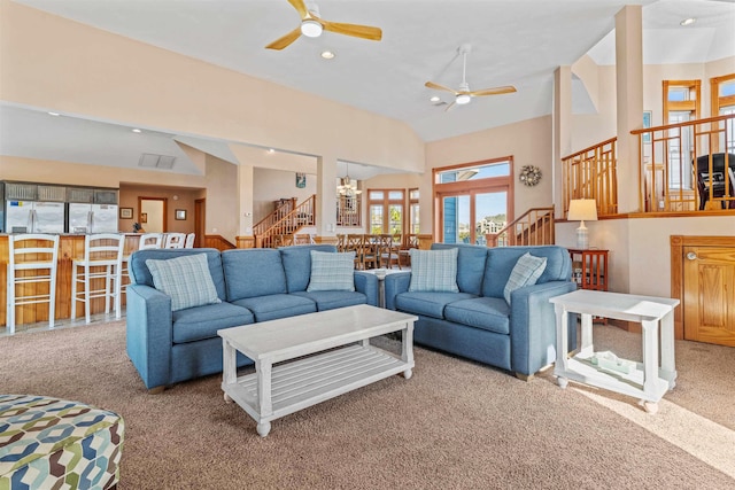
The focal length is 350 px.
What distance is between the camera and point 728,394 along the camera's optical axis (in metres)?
2.31

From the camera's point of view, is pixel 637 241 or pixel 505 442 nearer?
pixel 505 442

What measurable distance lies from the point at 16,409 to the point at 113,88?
163 inches

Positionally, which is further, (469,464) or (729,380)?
(729,380)

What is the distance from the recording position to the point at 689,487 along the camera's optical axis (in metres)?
1.48

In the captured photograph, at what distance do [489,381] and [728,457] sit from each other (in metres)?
1.22

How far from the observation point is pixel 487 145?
7.38 meters

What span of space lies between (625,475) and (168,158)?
32.2 ft

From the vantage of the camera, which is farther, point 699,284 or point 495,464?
point 699,284

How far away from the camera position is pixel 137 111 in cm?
420

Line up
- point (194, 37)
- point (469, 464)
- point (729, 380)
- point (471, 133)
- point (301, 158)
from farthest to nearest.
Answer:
point (301, 158) > point (471, 133) > point (194, 37) > point (729, 380) > point (469, 464)

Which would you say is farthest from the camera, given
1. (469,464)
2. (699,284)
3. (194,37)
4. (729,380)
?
(194,37)

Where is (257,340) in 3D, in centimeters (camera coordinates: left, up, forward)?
(65, -57, 206)

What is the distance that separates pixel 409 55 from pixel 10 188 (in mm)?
8388

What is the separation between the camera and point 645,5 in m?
3.94

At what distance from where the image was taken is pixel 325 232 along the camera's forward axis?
6250 millimetres

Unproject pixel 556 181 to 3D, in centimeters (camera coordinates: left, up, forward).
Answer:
(-295, 99, 541)

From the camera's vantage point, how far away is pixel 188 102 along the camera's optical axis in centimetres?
462

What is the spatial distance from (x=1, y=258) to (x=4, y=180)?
15.9ft

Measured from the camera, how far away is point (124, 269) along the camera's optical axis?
4980mm

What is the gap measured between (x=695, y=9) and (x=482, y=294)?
16.9 ft

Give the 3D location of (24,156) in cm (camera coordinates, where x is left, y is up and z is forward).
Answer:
(722, 186, 730)
